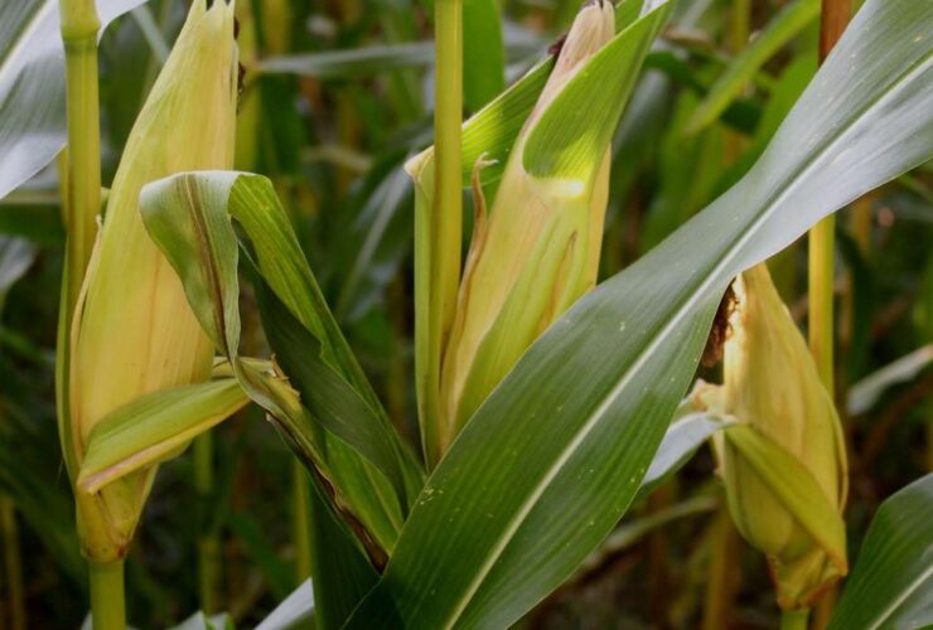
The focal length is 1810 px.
I'd like to know how much farther the yellow husk at (792, 426) is than the corn husk leaf at (296, 339) from where the camera is. Give it in centimeters. No need to be exact.
13 centimetres
I'd like to know how much farther point (0, 256) is than point (283, 371) from where the camera is. Give it in centimeters. No need to be exact.
55 centimetres
Give the depth of point (383, 517) relative to the camera. Give it in centimeters. No need to be exact.
92 centimetres
camera to point (167, 342) distance pls
Give it in centimeters. No need to be exact.
87 centimetres
Please estimate how far the yellow husk at (792, 426) lies from the corn husk leaf at (296, 339). Give it in centimeters. No need to be exact.
29 centimetres
Estimate the true distance between point (383, 517) and point (0, 256). Give it in centimeters. No need to be exact.
60 centimetres
Between point (283, 371) and point (167, 342), how far is it (centimeters)? No need to be exact.
6 centimetres
